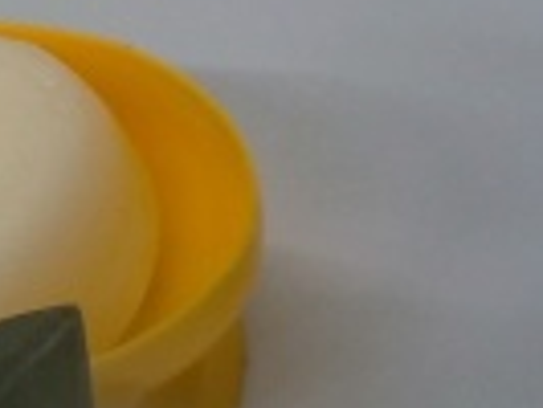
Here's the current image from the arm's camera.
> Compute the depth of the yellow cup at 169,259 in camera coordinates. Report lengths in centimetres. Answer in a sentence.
Relative to the camera, the yellow cup at 169,259 sits at a depth of 16.2 cm.
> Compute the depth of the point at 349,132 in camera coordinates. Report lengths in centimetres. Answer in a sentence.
Relative to the camera, the point at 349,132 sits at a depth of 21.5 cm.
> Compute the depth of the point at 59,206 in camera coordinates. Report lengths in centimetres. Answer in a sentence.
Relative to the camera, the point at 59,206 sits at a depth of 15.0 cm.
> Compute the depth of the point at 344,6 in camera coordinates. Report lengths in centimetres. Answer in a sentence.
Relative to the camera, the point at 344,6 sits at a depth of 23.8 cm.
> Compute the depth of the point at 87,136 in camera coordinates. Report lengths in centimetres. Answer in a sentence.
Relative to the camera, the point at 87,136 sits at a depth of 15.8 cm.
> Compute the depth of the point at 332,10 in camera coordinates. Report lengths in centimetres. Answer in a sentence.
Relative to the camera, the point at 332,10 sits at a depth of 23.8 cm.
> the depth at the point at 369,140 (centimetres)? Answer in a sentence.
The picture puts the point at 369,140 at a depth of 21.1 cm.
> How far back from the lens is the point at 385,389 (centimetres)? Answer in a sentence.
The point at 385,389 has a depth from the camera of 17.7 cm.
